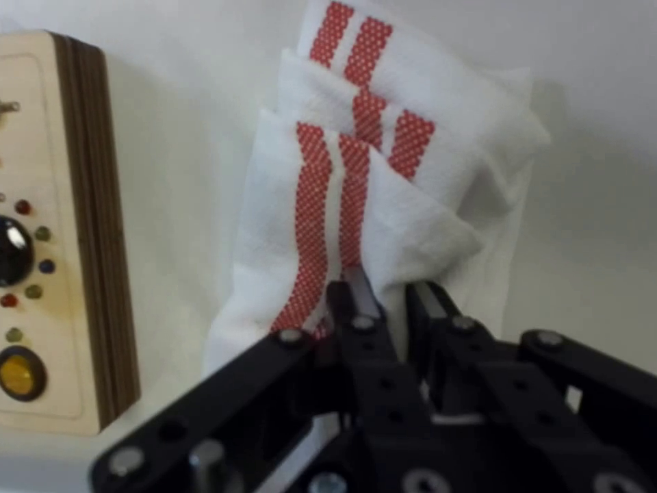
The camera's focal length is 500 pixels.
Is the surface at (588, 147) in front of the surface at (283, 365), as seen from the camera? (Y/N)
N
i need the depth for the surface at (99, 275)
19 centimeters
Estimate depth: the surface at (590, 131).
17 centimeters
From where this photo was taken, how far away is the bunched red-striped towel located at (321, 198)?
15 centimeters
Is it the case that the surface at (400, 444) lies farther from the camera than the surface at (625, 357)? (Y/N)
N
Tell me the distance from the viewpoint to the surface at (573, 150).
17 centimeters
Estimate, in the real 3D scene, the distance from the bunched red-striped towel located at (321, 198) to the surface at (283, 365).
6 centimeters
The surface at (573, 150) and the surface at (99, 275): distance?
18 centimeters
